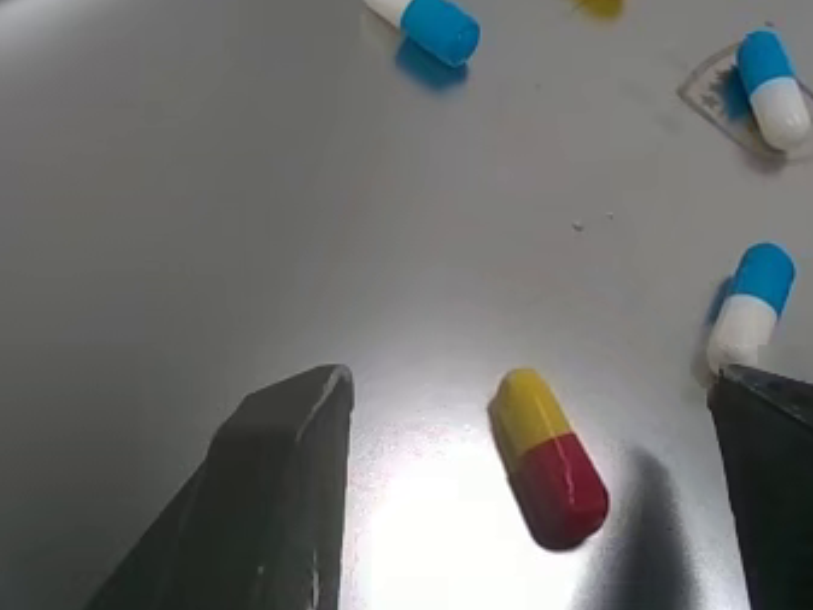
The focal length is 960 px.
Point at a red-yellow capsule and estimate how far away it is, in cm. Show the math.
Location: (546, 454)
Edge pixels: (503, 380), (584, 541)
Size in pixels = sqrt((584 - 503)^2 + (541 - 380)^2) = 180 px
True size ≈ 2.1 cm
Depth = focal length * true size / size in pixels = 960 * 2.1 / 180 = 11.2 cm
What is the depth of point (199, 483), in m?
0.085
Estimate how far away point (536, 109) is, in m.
0.140
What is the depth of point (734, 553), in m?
0.111
